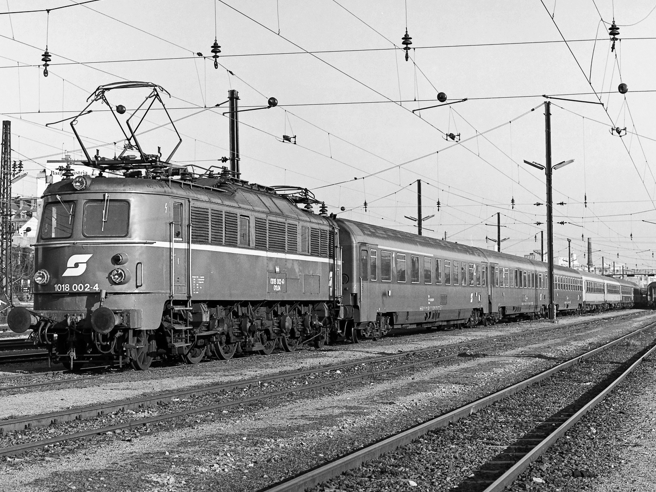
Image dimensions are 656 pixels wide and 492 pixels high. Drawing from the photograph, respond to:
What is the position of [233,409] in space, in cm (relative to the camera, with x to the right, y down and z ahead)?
(-138, 239, 1142)

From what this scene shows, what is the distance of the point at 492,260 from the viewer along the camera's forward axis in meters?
38.9

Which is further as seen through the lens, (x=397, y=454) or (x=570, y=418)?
(x=570, y=418)

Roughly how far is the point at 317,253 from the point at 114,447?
44.9ft

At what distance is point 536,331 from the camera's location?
108 feet

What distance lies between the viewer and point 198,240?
54.3ft

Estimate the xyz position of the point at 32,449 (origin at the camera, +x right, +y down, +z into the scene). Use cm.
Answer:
(-321, 221, 846)

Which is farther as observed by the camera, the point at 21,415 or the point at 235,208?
the point at 235,208

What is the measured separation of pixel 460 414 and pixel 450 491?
4.08 m

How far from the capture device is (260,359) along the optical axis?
1880cm

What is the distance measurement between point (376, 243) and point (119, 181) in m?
11.9

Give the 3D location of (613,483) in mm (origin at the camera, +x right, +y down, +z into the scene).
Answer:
(2646, 2201, 7276)

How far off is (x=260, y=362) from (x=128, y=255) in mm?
4452

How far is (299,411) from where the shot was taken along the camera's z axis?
1135cm

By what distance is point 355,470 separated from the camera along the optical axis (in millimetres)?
7647

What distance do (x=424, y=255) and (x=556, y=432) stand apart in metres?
20.8

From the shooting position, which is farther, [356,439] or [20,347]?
[20,347]

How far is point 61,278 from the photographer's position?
50.0 feet

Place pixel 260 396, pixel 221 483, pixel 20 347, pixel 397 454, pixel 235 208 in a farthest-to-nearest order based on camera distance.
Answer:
pixel 20 347
pixel 235 208
pixel 260 396
pixel 397 454
pixel 221 483

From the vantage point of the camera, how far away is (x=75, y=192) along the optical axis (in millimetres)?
15558

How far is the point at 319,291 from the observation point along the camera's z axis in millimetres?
21992

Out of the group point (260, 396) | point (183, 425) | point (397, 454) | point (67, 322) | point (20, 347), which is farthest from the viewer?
point (20, 347)

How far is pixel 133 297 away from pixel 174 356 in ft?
11.3
